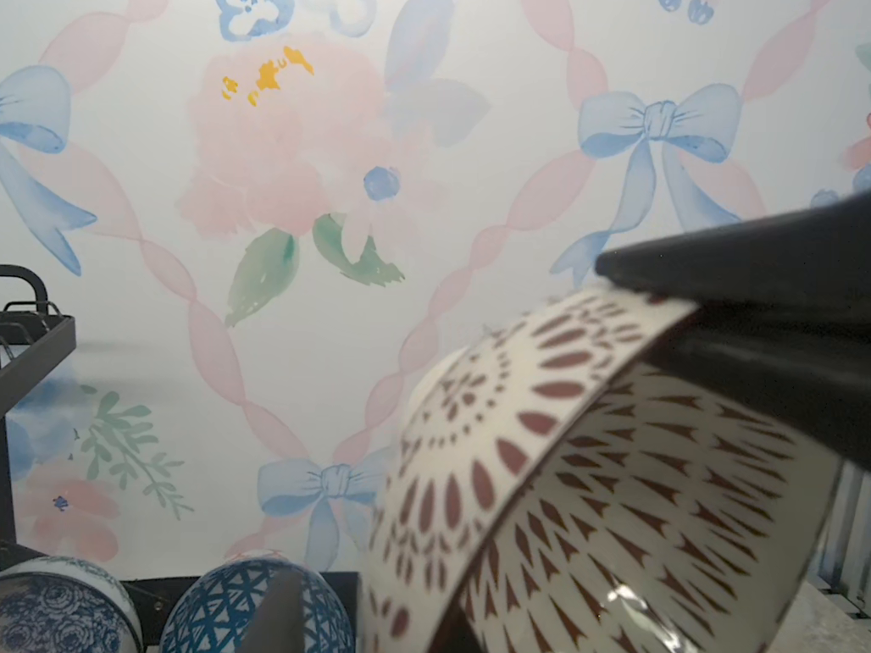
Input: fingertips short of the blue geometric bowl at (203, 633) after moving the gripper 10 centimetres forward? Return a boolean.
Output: true
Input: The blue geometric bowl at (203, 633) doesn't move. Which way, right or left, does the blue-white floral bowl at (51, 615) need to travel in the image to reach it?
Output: right
